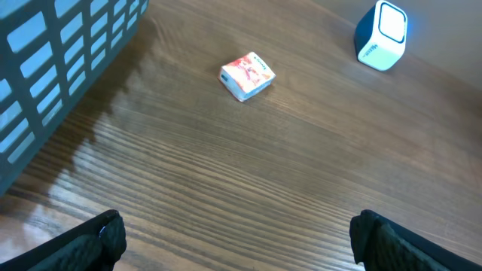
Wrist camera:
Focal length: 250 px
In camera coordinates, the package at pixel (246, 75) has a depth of 35.2 cm.
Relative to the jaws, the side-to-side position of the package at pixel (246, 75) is 0.7 cm to the right.
